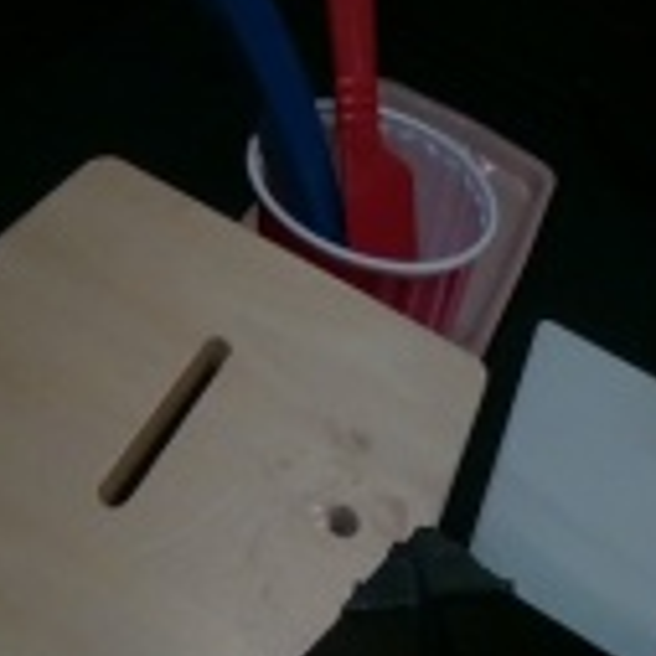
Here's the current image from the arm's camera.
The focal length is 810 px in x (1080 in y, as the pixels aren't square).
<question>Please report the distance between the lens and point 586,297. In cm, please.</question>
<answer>That's 51.2 cm.</answer>
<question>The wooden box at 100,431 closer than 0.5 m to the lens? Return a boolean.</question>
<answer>true</answer>
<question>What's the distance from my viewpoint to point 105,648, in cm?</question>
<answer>17.7 cm.</answer>
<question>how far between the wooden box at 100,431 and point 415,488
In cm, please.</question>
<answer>I'd say 8.4 cm.</answer>
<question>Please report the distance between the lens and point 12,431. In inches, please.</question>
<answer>Around 8.3 in.</answer>
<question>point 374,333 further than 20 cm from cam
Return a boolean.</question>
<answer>true</answer>
